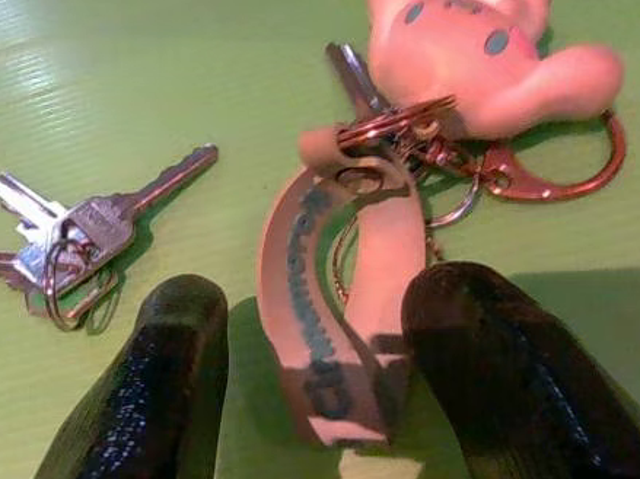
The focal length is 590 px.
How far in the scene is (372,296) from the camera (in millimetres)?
117

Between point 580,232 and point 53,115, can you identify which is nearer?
point 580,232

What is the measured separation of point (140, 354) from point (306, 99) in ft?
0.301

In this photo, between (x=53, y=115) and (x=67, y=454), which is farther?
(x=53, y=115)

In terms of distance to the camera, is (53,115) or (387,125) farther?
(53,115)

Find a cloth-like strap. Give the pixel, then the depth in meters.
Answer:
[331, 315], 0.118 meters

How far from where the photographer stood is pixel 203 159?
14.0 cm

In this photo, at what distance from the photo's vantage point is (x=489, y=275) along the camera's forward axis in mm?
94

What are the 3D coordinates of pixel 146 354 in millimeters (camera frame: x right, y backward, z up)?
(-22, -72, -15)

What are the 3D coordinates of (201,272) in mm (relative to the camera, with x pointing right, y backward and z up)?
(-26, -129, -8)

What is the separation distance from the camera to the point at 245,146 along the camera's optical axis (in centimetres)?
14.3

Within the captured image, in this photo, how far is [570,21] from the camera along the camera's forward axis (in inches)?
5.80

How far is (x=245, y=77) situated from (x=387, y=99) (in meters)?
0.041

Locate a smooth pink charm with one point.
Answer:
[477, 44]

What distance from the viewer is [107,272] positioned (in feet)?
0.418

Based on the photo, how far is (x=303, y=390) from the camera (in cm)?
10.5

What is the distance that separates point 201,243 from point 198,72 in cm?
5.3

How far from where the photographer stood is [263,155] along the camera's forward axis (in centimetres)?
14.1
